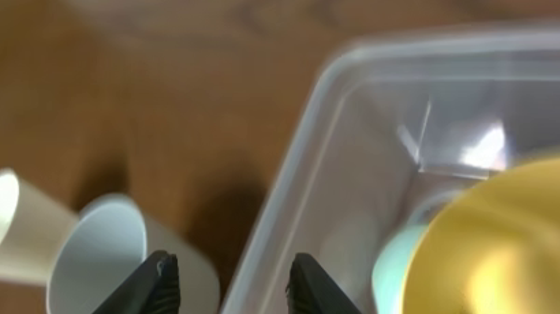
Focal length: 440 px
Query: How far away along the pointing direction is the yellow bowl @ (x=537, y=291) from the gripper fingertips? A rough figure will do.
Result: 0.05 m
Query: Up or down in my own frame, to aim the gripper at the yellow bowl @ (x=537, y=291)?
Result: down
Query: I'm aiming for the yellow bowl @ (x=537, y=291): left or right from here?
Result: right
